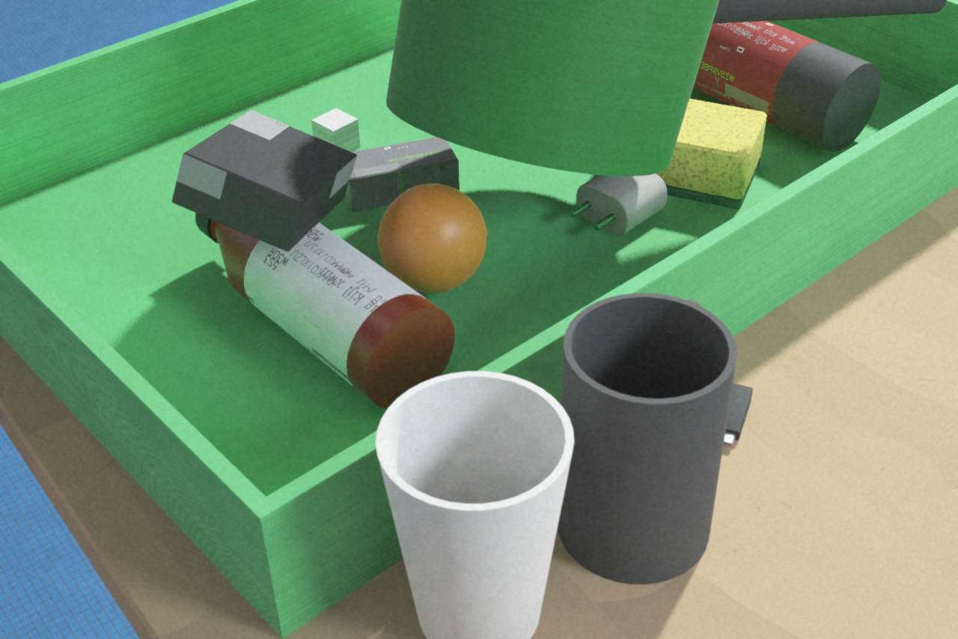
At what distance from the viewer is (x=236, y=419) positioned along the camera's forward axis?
24.55 inches

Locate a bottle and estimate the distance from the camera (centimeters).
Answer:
(340, 308), 60.9 centimeters

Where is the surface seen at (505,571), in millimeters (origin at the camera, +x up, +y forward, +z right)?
(-95, 469, 10)

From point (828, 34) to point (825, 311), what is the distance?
0.996 feet

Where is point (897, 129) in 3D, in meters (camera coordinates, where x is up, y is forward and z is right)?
(0.106, 0.694, 0.234)

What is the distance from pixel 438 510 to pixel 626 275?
301 millimetres

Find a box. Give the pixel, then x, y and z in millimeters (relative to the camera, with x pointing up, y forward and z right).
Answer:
(264, 179), at (70, 622, -107)

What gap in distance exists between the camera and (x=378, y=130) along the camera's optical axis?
843 millimetres

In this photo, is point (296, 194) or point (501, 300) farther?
point (501, 300)

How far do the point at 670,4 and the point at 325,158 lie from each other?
19.8 centimetres

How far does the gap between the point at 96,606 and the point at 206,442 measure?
1296 millimetres

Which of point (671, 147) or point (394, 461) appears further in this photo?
point (671, 147)

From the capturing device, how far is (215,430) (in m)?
0.617

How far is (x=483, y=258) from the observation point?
0.727m

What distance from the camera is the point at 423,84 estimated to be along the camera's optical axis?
2.112ft

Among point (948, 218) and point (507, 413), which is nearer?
point (507, 413)

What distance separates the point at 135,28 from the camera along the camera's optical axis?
10.080 feet

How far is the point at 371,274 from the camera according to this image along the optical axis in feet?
2.040

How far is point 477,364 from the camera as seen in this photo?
25.71 inches
